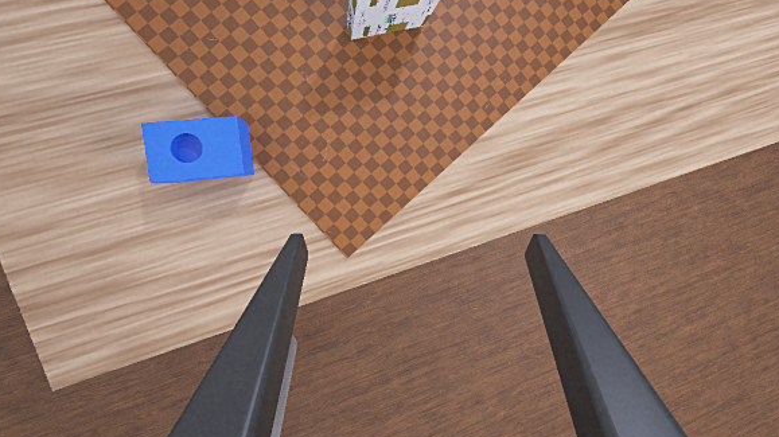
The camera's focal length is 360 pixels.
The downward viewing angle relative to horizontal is 79 degrees.
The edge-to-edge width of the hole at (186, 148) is 2 cm.
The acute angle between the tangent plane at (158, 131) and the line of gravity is 90 degrees.
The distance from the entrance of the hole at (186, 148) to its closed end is 1 cm.
